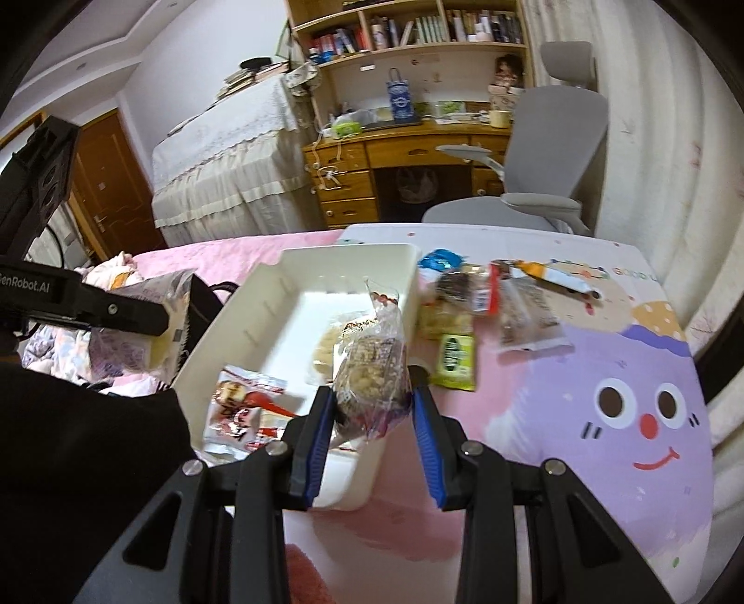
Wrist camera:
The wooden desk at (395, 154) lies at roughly 1.15 metres from the camera.
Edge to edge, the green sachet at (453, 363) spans 0.04 metres.
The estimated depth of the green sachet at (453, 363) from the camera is 0.30 metres.
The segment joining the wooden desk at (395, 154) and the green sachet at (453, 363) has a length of 1.18 metres.
